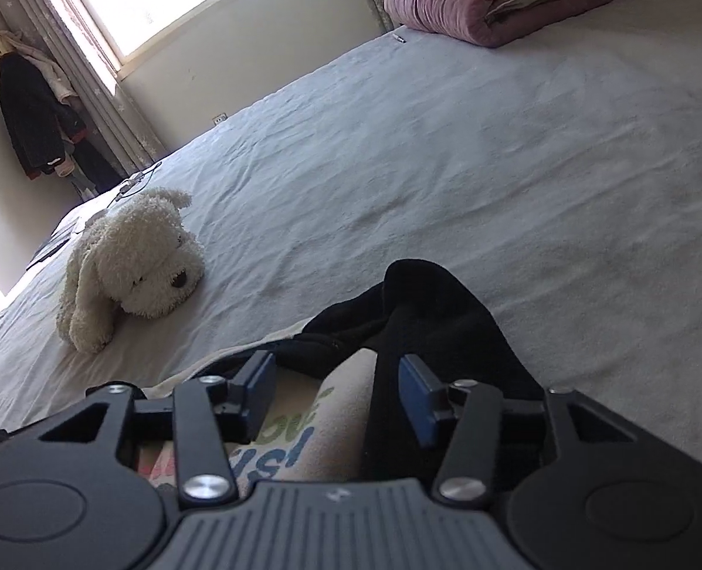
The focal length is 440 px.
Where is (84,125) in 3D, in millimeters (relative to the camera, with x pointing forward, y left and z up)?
(1952, 1457, 857)

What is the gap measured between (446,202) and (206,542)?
13.12 inches

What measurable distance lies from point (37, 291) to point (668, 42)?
4.452 feet

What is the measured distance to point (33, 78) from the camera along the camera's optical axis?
1.684 meters

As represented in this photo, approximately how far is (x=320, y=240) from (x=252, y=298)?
0.272 ft

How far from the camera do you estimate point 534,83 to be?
438 mm

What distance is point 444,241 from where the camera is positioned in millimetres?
314

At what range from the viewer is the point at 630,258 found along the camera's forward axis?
215mm

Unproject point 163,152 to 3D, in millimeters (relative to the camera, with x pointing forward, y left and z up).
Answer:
(2235, 1060, 744)

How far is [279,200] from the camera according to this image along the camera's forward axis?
0.519 metres

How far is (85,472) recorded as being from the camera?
0.054m

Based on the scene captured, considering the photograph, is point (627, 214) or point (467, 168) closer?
point (627, 214)

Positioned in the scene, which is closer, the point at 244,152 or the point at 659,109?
the point at 659,109

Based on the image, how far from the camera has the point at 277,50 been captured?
2028 millimetres

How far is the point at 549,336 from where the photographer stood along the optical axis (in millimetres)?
212

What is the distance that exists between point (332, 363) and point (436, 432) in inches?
6.49

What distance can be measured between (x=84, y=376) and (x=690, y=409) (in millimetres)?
533

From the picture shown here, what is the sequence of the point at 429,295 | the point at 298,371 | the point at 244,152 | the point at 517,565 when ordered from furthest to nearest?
the point at 244,152 > the point at 298,371 > the point at 429,295 > the point at 517,565

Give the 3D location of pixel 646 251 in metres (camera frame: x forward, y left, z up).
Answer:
(0.212, -0.173, 0.017)

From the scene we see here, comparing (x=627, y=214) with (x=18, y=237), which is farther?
(x=18, y=237)

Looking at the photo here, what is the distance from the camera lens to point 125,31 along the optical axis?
1955mm

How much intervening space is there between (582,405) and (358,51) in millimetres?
1253

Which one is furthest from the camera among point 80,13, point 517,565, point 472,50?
point 80,13
